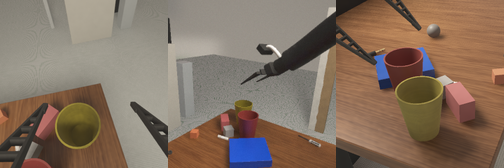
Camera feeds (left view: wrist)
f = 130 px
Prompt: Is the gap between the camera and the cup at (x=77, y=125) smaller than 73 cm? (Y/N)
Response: Y

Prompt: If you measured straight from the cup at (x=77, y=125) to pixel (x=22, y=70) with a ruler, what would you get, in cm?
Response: 123.7 cm

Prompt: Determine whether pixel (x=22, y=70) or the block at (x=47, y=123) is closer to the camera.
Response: the block at (x=47, y=123)

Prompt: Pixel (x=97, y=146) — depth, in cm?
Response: 28.7 cm

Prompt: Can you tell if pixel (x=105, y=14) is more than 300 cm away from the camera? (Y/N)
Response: N

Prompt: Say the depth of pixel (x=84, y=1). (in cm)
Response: 115.7 cm

